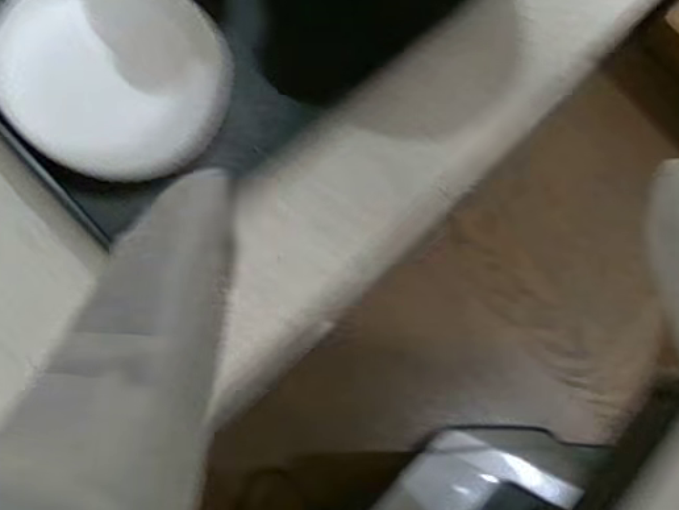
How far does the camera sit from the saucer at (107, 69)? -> 0.411 m or so.
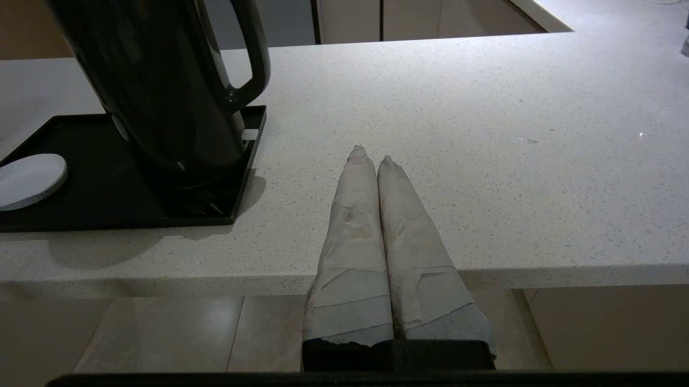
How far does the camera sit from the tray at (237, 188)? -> 0.402 m or so.
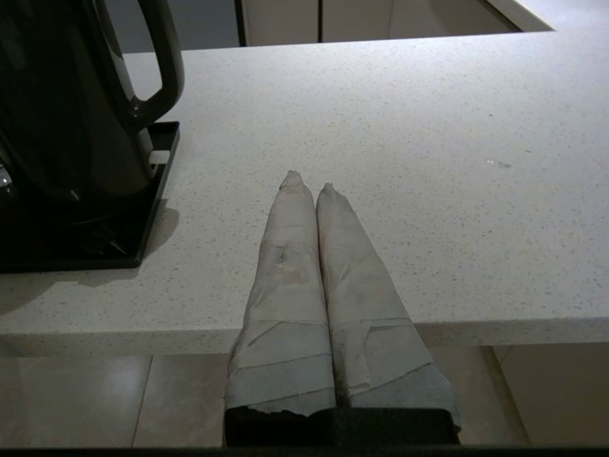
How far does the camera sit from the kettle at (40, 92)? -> 0.310 m or so.
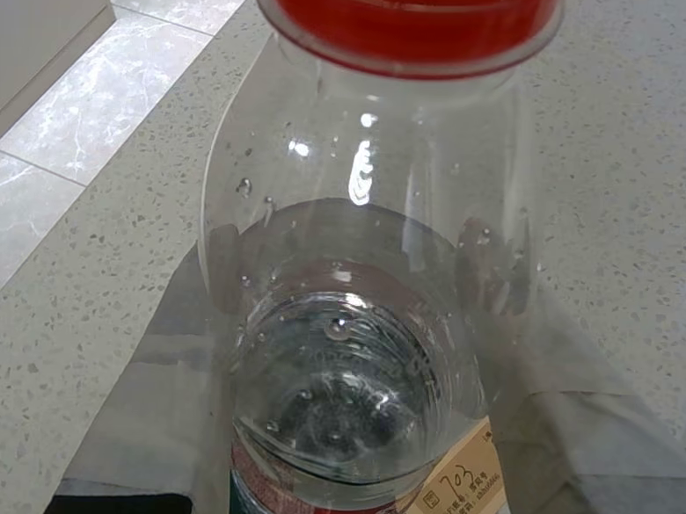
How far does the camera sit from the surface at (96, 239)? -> 0.271 m or so.
